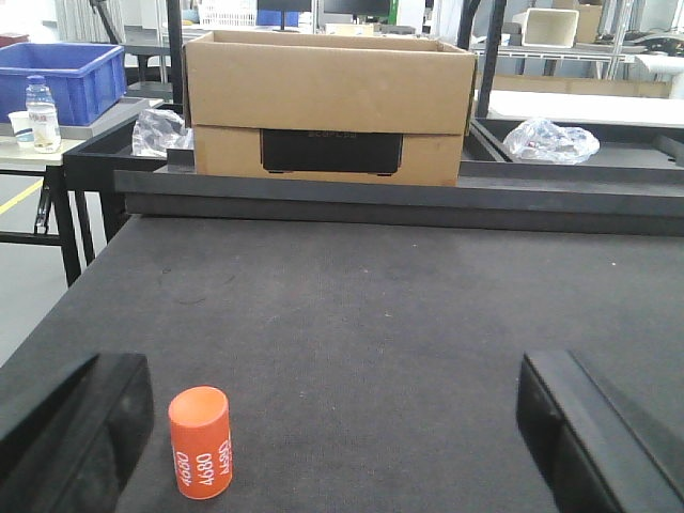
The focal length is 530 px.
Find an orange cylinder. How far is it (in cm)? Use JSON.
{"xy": [201, 440], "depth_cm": 40.4}
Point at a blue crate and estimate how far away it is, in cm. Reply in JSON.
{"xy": [59, 76], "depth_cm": 140.3}
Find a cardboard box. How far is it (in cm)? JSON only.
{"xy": [329, 107], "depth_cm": 86.5}
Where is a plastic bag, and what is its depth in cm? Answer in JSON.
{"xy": [549, 140], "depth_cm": 163.1}
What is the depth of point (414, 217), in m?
0.93
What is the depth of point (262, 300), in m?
0.70
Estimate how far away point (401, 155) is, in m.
0.92
